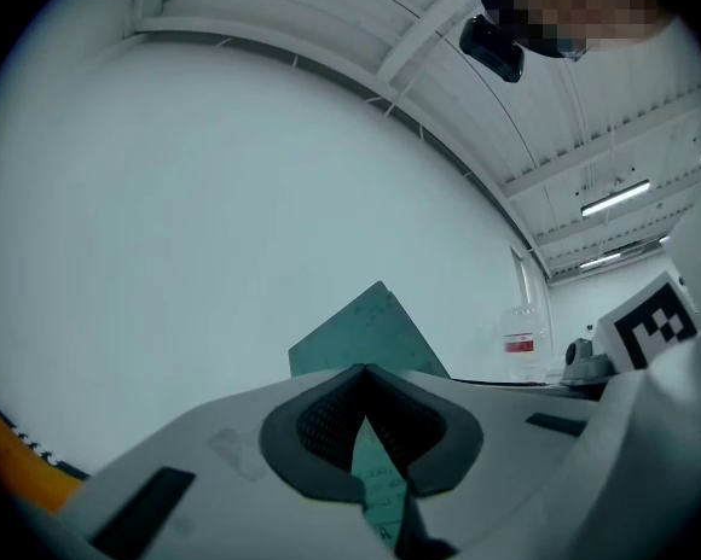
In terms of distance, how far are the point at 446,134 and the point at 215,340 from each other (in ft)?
5.830

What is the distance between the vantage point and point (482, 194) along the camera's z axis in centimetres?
159.9

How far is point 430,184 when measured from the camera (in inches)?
39.54

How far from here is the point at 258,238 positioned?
0.446m

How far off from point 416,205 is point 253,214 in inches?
29.26

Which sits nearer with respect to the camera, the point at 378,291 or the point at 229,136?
the point at 378,291

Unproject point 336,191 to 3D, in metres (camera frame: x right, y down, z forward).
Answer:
(-0.052, -0.320, 0.614)

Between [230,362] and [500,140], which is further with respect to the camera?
[500,140]

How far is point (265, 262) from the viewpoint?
1.451 feet

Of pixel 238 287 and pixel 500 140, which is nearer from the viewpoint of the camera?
pixel 238 287

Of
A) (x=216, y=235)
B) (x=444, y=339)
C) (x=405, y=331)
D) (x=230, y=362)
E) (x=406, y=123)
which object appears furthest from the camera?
(x=406, y=123)

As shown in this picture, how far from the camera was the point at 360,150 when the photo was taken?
0.749 m

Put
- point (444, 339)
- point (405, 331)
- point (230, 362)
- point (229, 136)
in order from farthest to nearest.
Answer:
point (444, 339) > point (229, 136) > point (230, 362) > point (405, 331)

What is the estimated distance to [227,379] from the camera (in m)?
0.336

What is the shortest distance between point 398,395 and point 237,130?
0.808m

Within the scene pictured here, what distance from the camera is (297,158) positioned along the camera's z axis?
56.5cm

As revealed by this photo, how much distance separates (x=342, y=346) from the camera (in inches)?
7.45

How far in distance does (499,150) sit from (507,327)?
1678 mm

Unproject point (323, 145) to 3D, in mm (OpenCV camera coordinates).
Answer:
(-117, -552, 641)

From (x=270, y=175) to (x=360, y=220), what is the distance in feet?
1.111

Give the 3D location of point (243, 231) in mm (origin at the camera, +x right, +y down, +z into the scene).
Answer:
(-279, -126, 430)

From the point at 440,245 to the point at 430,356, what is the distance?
0.857 meters

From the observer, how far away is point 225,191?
0.422 meters
